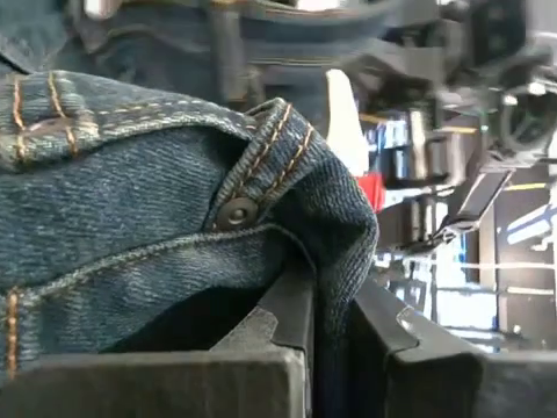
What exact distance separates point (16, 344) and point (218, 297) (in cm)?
4.6

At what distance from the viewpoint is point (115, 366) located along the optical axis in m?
0.04

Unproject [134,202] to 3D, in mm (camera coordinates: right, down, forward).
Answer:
(-34, -2, 90)

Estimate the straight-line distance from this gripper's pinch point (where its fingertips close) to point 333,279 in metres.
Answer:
0.02

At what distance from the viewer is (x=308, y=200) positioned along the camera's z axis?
9.6 centimetres

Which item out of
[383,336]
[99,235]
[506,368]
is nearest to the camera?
[506,368]

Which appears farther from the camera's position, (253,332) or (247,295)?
(247,295)

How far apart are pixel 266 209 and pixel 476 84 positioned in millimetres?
206

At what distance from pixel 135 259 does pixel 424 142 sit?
21.7 centimetres

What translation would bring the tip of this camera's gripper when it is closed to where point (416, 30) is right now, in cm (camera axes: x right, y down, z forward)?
(7.4, -13.3, 12.6)

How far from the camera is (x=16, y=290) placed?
0.08 meters

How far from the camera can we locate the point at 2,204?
8.3 cm

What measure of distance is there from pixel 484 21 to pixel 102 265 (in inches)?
9.91

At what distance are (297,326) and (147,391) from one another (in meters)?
0.03

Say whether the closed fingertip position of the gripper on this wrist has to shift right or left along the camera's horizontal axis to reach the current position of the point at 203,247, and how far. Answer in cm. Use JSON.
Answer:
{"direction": "left", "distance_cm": 3.2}

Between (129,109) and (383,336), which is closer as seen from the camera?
(383,336)

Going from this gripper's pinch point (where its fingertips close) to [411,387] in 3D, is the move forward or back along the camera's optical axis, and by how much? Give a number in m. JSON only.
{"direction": "back", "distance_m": 0.061}

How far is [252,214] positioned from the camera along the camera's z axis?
0.10 m

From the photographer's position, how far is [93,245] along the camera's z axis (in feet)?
0.29

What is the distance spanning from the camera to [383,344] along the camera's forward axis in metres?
0.06

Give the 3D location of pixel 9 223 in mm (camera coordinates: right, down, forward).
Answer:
(-59, 3, 84)

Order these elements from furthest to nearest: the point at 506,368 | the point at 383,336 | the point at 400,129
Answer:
1. the point at 400,129
2. the point at 383,336
3. the point at 506,368

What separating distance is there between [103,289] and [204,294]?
0.02 meters

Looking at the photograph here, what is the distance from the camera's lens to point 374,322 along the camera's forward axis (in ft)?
0.22

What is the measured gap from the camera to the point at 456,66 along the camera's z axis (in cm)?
23.7

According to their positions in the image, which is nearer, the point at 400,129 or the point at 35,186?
the point at 35,186

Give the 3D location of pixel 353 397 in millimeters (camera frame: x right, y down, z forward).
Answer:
(16, 40, 78)
